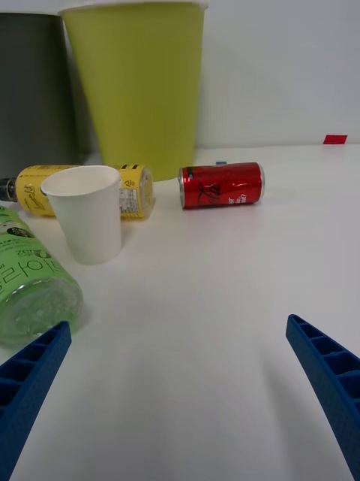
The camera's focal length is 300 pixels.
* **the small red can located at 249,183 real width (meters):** 0.05
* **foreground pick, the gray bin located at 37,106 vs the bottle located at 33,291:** bottle
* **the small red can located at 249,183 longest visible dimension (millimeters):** 105
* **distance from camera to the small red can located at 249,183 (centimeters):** 36
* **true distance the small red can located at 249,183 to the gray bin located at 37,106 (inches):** 13
